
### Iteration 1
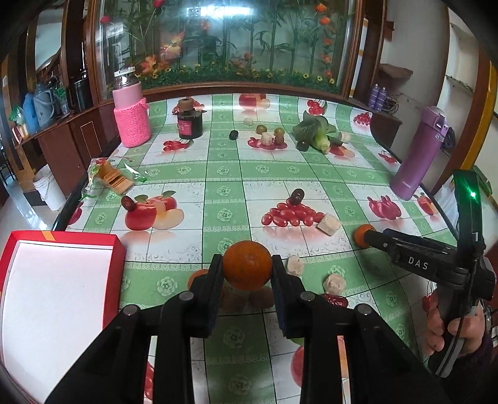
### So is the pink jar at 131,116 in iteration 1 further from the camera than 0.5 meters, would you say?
No.


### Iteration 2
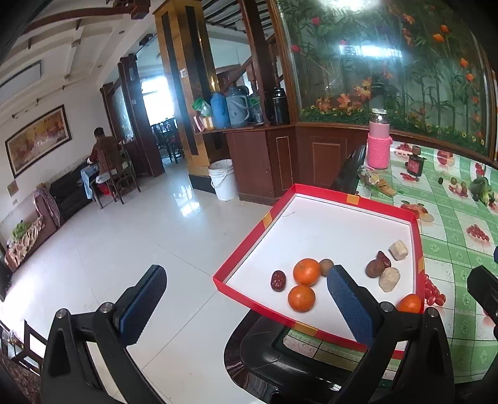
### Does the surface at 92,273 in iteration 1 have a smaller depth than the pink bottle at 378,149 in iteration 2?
Yes.

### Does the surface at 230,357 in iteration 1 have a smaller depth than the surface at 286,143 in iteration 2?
Yes.

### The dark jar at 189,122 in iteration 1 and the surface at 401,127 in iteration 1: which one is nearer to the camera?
The dark jar at 189,122 in iteration 1.

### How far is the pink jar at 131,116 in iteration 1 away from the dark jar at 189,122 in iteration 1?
0.132 meters.

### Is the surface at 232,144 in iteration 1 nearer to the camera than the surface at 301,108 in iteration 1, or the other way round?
The surface at 232,144 in iteration 1.

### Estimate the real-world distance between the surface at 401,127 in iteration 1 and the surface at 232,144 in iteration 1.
1.720 meters.

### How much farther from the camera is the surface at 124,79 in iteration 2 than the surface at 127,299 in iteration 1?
2.128 meters.

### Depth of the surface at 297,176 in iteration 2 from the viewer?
1.634 meters.

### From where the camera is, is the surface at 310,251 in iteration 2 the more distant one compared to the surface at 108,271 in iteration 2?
No.

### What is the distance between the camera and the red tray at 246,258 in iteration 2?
0.273 meters.

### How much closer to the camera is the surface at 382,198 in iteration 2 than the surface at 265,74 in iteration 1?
0.671 meters.

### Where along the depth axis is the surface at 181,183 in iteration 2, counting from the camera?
2.723 meters.

